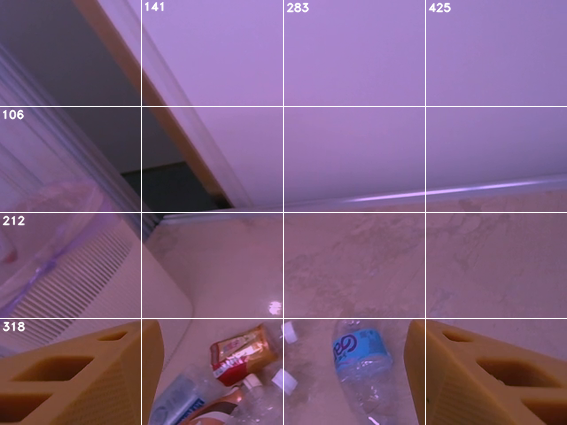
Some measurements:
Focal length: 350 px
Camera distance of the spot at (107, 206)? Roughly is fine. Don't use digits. twenty inches
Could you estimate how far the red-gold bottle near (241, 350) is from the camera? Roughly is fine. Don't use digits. twenty inches
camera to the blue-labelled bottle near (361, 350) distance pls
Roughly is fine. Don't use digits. seventeen inches
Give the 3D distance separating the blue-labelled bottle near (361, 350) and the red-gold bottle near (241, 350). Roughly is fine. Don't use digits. seven inches
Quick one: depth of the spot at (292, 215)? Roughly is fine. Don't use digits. thirty inches
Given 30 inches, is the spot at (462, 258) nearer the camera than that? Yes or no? yes
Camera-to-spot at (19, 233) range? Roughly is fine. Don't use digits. twenty-four inches
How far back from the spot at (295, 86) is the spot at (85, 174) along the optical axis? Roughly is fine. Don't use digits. seven inches
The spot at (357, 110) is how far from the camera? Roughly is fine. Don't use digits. twenty-six inches
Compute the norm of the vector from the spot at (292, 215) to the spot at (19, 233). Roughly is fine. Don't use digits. twenty inches
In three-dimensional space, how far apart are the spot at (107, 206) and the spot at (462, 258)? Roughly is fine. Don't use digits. twenty-one inches
